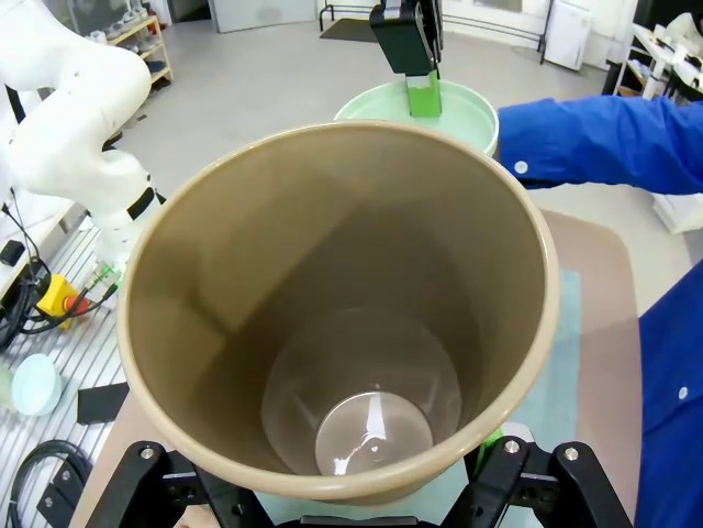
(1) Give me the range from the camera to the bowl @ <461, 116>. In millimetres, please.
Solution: around 268 millimetres
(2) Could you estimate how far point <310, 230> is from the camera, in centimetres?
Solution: around 13.6 centimetres
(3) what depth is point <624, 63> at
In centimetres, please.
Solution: around 214.3 centimetres
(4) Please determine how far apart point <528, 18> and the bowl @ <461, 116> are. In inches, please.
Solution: around 147.8 inches
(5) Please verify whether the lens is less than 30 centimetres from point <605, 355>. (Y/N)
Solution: N
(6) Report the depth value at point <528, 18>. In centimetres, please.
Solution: around 289.3 centimetres
